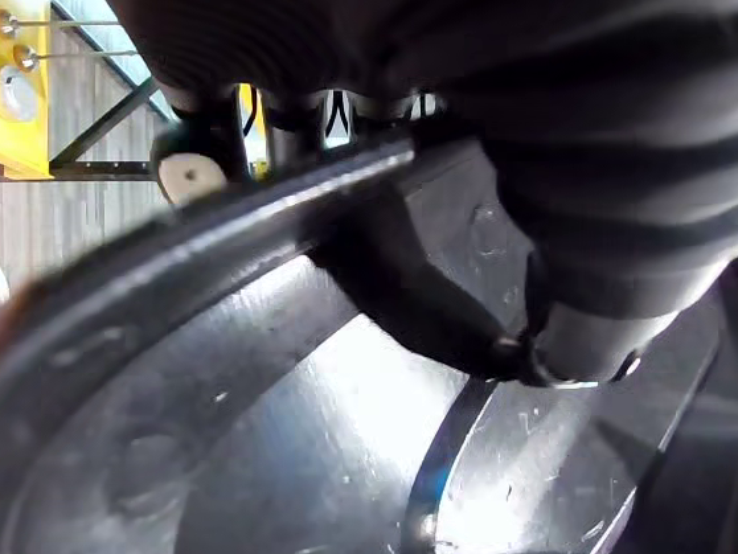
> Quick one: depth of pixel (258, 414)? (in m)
Somewhere near 0.098 m.
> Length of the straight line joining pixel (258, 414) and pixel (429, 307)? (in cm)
It comes to 5.0 cm.
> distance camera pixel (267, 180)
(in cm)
I'd estimate 6.7 cm.
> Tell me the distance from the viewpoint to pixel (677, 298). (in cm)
Roughly 6.8 cm.
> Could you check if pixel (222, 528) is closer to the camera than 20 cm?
yes
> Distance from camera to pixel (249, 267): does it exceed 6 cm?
yes
